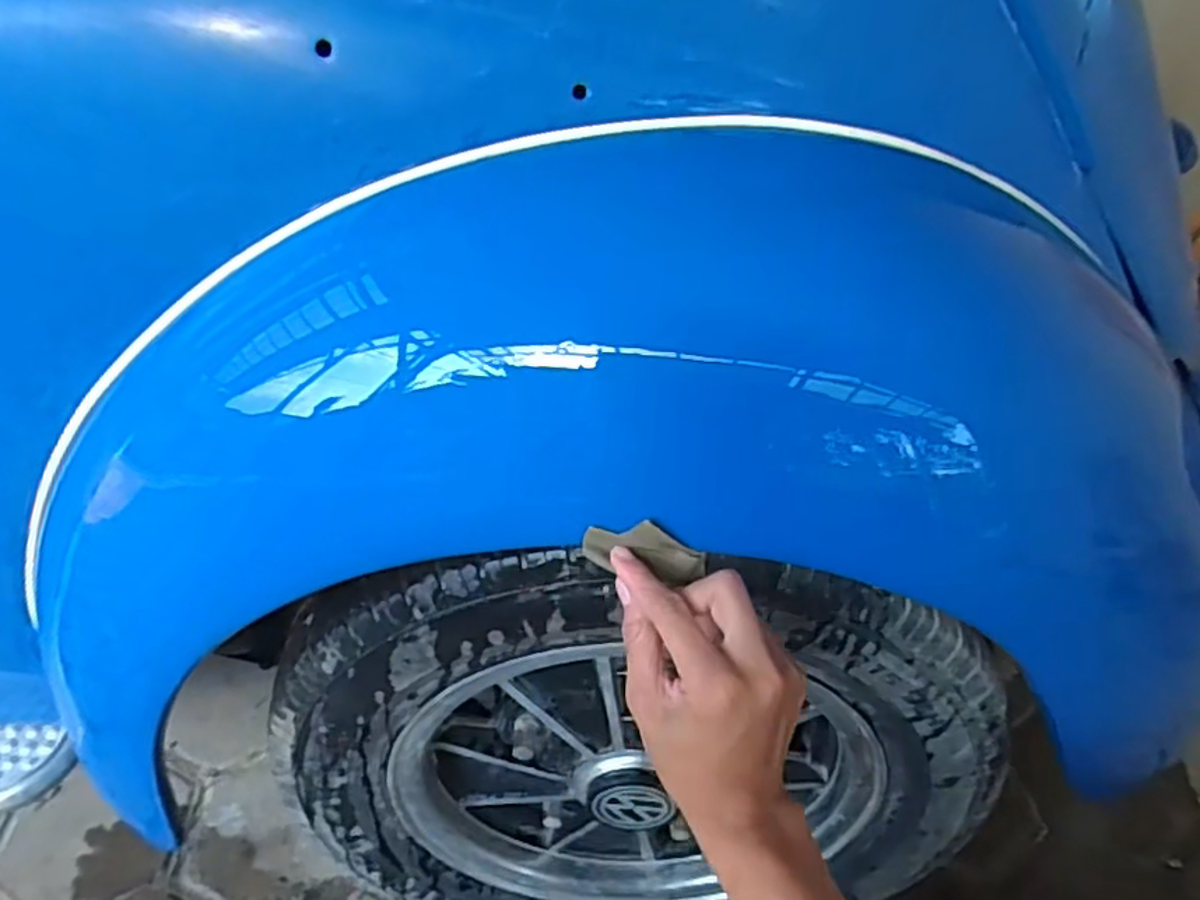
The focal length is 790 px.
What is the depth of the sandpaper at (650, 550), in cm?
41.3
